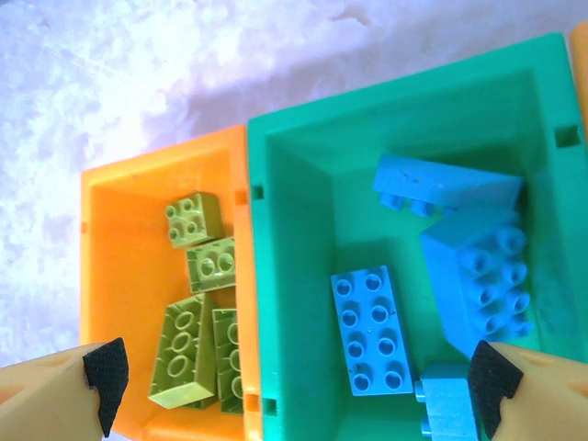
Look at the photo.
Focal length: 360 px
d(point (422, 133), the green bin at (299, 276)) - 9 centimeters
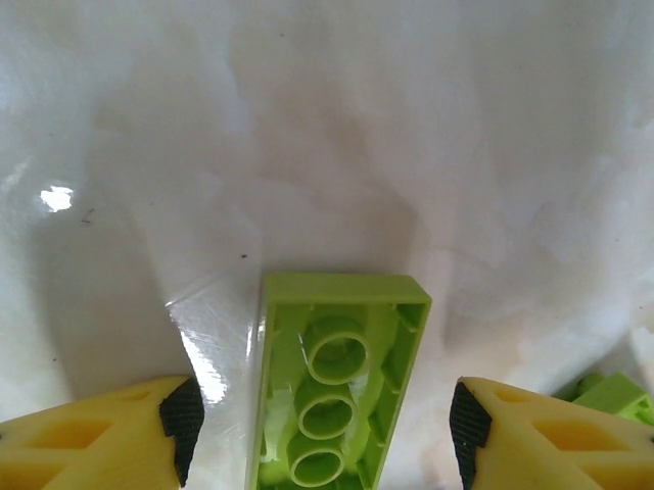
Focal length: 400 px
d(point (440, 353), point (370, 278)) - 4 centimeters
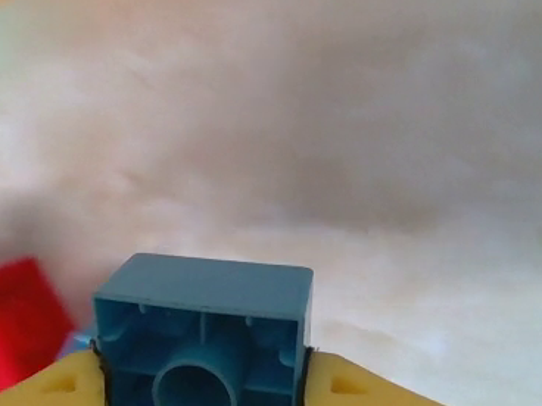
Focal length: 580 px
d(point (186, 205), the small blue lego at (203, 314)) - 7 centimeters
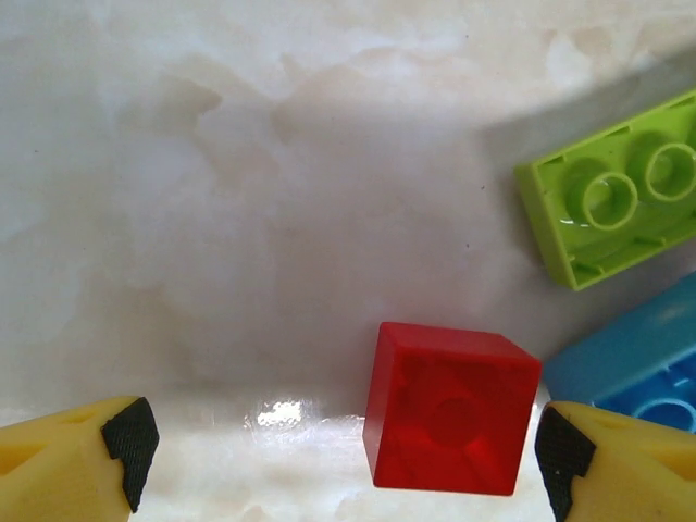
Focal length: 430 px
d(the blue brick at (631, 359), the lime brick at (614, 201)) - 4 centimeters
